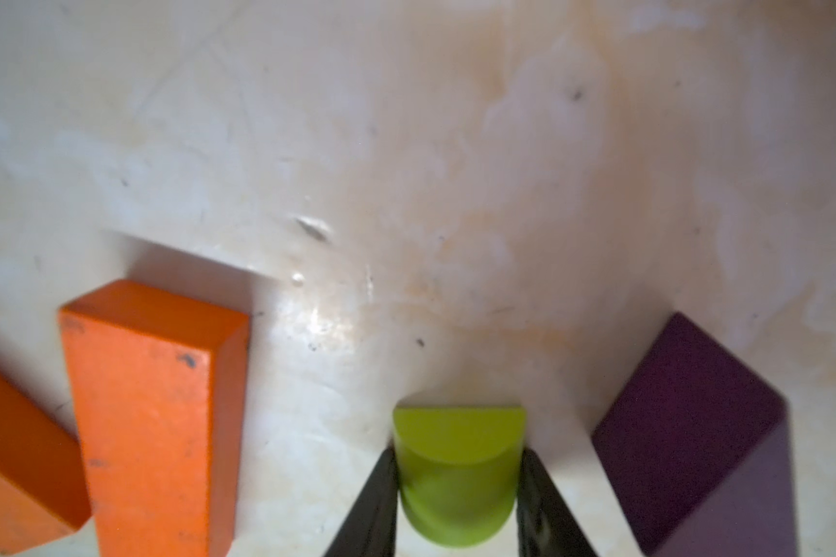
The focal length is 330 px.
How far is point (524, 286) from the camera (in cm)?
7.7
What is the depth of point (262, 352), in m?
0.083
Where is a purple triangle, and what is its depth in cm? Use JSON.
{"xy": [693, 443], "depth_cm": 6.7}
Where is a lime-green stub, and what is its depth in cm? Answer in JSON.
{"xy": [458, 469], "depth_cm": 8.0}
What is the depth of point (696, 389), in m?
0.069
